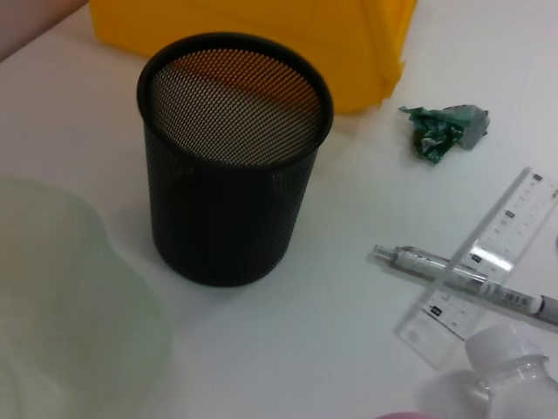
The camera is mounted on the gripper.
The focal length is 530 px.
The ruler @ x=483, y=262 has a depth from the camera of 323 millimetres.
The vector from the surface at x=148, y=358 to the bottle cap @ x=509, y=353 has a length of 168 millimetres.
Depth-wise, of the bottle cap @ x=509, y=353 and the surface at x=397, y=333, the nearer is the bottle cap @ x=509, y=353.
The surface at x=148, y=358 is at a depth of 262 millimetres.
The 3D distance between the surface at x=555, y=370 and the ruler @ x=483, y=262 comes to 70 millimetres.
